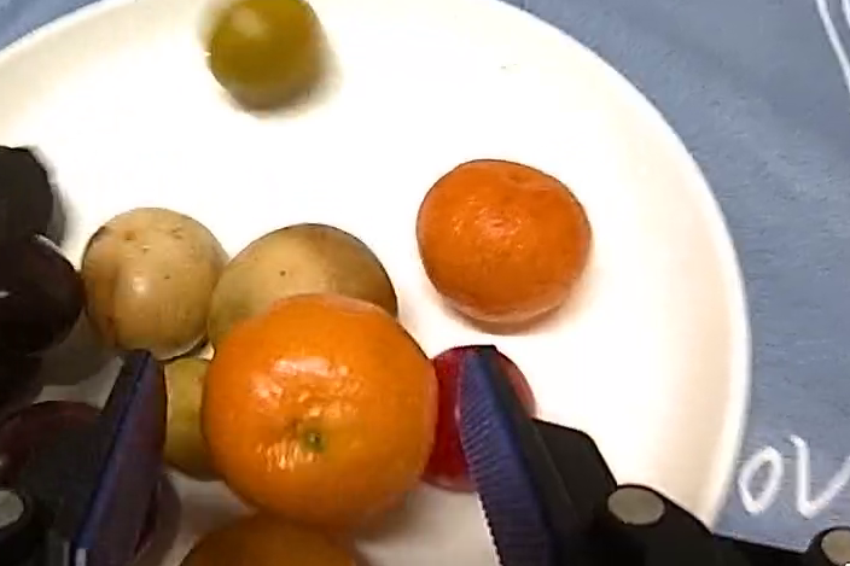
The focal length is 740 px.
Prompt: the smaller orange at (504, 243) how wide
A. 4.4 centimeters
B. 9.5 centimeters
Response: A. 4.4 centimeters

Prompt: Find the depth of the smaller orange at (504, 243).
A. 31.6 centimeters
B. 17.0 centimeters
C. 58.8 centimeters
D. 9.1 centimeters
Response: B. 17.0 centimeters

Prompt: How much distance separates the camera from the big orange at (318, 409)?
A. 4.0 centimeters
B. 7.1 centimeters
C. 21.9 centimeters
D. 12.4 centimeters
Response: D. 12.4 centimeters

